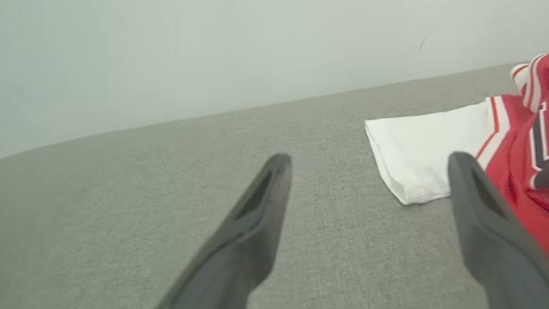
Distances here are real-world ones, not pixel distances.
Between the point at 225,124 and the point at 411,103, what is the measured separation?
19.6 cm

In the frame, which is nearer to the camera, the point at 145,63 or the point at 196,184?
the point at 196,184

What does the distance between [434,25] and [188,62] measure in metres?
0.383

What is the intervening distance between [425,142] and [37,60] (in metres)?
0.565

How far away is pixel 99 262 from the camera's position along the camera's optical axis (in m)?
0.290

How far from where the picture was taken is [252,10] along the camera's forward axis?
0.586 m

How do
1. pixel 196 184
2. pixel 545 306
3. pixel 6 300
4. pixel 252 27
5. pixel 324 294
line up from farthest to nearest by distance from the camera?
1. pixel 252 27
2. pixel 196 184
3. pixel 6 300
4. pixel 324 294
5. pixel 545 306

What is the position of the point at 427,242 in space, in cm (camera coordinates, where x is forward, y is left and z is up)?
(22.9, -9.4, -5.5)

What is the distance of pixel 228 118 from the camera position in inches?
17.65

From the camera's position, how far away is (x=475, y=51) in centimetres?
60.5

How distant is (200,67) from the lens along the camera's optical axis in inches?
24.70

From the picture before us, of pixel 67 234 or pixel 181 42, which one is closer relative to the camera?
pixel 67 234

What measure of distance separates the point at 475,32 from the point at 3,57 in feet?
2.292

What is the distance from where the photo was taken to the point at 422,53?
0.609 meters

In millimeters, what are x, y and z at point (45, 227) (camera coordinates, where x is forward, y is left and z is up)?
(344, 174, -57)

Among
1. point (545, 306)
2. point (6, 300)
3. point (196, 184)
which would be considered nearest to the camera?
point (545, 306)

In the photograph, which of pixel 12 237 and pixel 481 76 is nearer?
pixel 12 237

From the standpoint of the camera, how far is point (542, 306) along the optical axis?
0.059 meters

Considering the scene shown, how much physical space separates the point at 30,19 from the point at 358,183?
21.05 inches

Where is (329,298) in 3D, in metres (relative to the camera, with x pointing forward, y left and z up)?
(0.218, -0.031, -0.081)

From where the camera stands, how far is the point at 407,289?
20.8cm

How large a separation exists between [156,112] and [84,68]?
11.1 cm

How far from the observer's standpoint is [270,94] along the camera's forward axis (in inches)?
25.40
